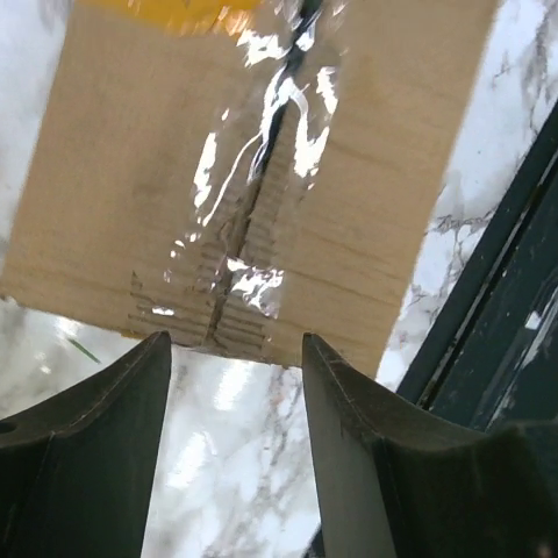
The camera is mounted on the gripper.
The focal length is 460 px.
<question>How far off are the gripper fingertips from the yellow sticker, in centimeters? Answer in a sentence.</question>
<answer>The separation between the fingertips and the yellow sticker measures 11.6 centimetres.</answer>
